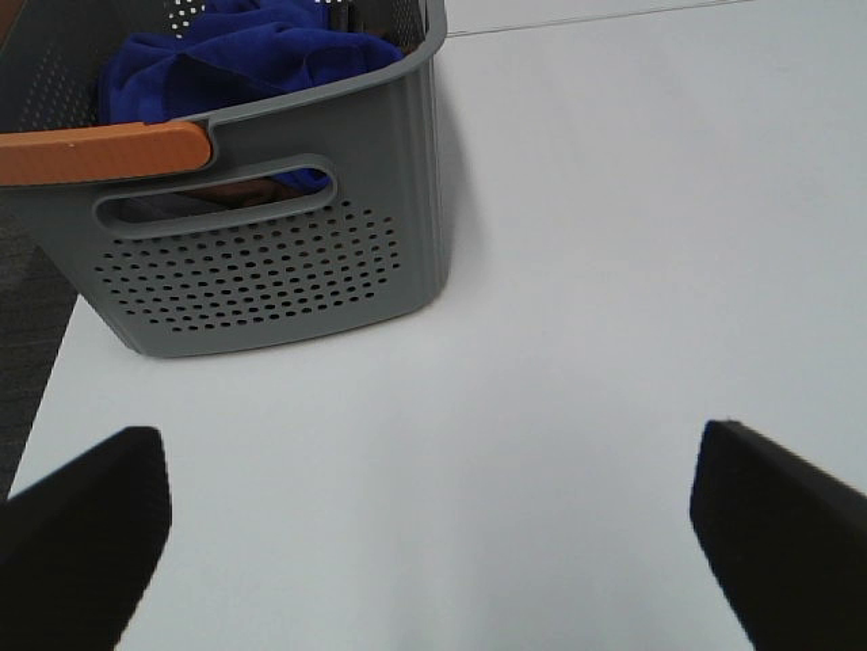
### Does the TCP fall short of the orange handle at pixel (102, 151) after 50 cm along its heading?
No

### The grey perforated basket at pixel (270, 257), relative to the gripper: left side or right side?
left

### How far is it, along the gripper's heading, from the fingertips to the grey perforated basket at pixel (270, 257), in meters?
0.262

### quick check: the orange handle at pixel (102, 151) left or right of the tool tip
left

